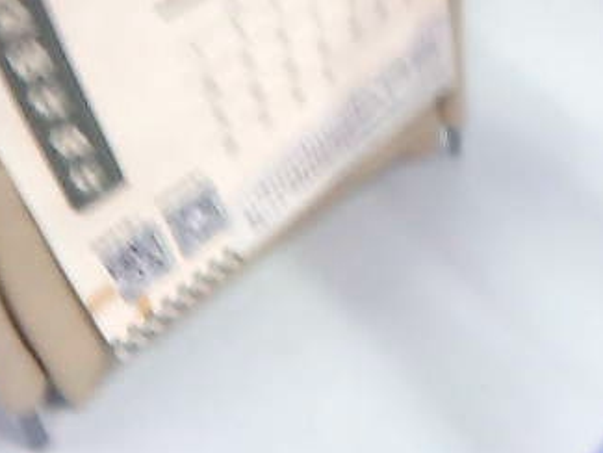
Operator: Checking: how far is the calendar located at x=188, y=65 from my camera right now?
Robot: It's 23 centimeters away.
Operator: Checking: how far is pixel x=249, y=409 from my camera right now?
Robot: It's 26 centimeters away.
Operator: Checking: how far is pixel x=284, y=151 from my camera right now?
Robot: It's 27 centimeters away.
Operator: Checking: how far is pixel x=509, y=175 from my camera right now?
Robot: It's 34 centimeters away.
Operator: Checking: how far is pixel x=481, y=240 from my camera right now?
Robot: It's 32 centimeters away.
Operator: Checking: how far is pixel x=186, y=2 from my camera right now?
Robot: It's 22 centimeters away.
